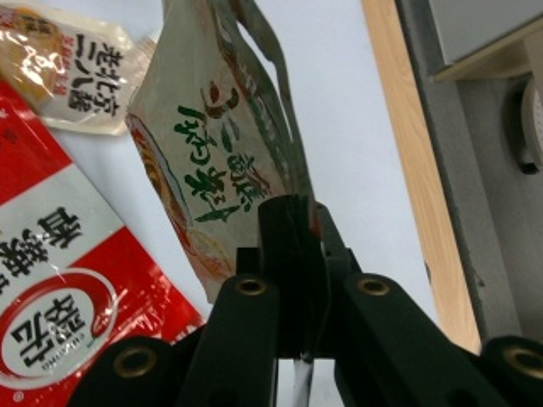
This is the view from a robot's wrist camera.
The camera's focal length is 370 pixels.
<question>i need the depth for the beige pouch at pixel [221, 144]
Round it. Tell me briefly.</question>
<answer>In this image, the depth of the beige pouch at pixel [221, 144] is roughly 5 in.</answer>
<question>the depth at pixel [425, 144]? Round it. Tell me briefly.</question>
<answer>Looking through the camera, pixel [425, 144] is about 19 in away.</answer>
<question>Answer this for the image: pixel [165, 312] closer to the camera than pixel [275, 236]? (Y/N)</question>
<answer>N</answer>
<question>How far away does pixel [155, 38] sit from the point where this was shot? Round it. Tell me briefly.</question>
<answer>In this image, the depth of pixel [155, 38] is roughly 12 in.</answer>
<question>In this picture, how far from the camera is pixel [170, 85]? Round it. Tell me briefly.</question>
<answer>Looking through the camera, pixel [170, 85] is about 5 in away.</answer>
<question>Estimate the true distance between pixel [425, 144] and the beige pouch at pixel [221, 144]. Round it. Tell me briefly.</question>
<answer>The distance of pixel [425, 144] from the beige pouch at pixel [221, 144] is about 17 in.</answer>
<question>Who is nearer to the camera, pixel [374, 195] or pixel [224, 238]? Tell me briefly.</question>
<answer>Of pixel [374, 195] and pixel [224, 238], the shallower in depth is pixel [224, 238].</answer>
